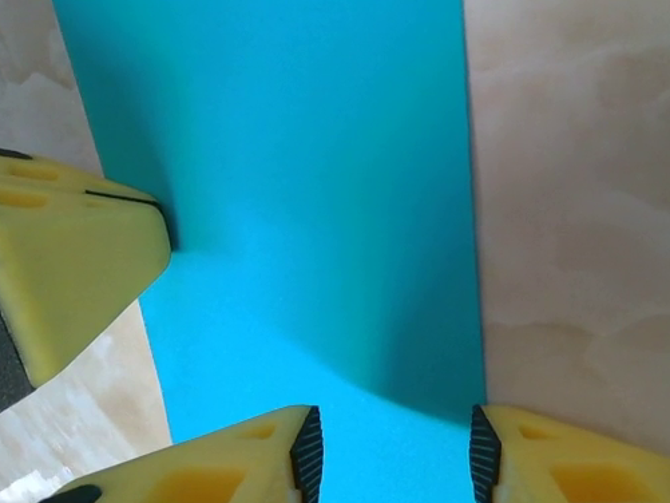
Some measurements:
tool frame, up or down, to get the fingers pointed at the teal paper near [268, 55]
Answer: Up
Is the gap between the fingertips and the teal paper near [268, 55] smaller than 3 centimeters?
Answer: No
